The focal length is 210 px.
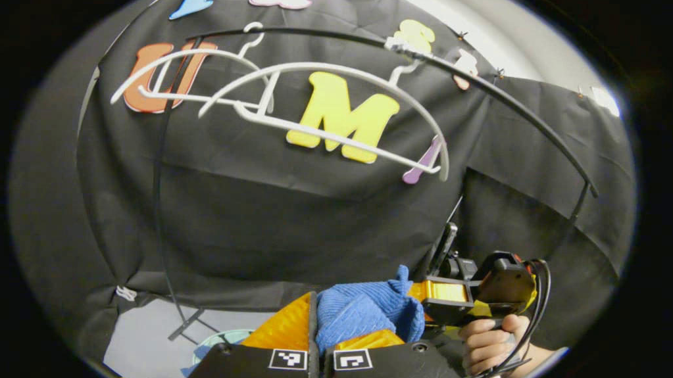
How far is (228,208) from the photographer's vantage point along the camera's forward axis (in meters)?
0.67

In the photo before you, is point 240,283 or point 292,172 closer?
point 292,172

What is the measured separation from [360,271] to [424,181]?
23.31 inches

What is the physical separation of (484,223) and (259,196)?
995 mm

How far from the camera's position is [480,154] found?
73.0cm

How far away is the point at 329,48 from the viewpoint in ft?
1.79

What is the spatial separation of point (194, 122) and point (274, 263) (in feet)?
2.30

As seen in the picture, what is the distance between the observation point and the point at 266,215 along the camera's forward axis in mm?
722

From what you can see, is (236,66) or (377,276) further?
(377,276)

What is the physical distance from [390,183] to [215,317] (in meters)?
1.19

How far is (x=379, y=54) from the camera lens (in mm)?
588

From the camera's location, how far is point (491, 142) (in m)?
0.70

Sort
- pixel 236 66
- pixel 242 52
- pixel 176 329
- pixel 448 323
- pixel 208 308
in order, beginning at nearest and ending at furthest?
1. pixel 448 323
2. pixel 242 52
3. pixel 236 66
4. pixel 176 329
5. pixel 208 308

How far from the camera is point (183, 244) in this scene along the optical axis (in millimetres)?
653

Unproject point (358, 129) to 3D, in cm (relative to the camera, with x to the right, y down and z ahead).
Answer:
(7.5, -23.1, 68.7)

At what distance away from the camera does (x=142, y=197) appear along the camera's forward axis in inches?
20.75

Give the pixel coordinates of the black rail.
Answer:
[503, 97]

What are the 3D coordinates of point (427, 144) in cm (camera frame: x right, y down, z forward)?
(36.5, -20.5, 77.8)
